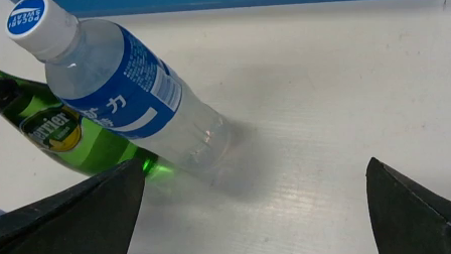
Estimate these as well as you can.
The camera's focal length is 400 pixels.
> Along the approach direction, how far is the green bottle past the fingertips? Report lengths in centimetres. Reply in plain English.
The green bottle lies ahead of the gripper tips, along the gripper axis, by 10.5 cm.
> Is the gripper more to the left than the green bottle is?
no
